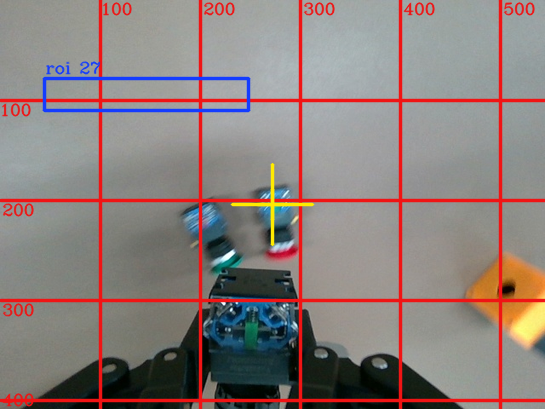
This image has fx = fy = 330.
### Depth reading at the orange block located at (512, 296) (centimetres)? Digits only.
36.7

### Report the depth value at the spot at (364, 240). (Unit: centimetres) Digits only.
39.3

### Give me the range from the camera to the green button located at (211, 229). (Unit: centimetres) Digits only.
35.0

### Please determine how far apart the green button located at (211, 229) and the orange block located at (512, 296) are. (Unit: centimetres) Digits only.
34.3

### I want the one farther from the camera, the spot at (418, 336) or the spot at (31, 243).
spot at (418, 336)

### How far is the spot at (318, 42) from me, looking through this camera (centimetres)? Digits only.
33.2

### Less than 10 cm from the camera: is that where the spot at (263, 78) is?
No.

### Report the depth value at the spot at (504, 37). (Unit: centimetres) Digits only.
34.2

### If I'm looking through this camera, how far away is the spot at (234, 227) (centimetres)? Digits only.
37.9

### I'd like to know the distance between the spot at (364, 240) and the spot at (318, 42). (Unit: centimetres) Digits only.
22.5

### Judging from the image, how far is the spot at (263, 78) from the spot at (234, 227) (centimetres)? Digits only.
16.5

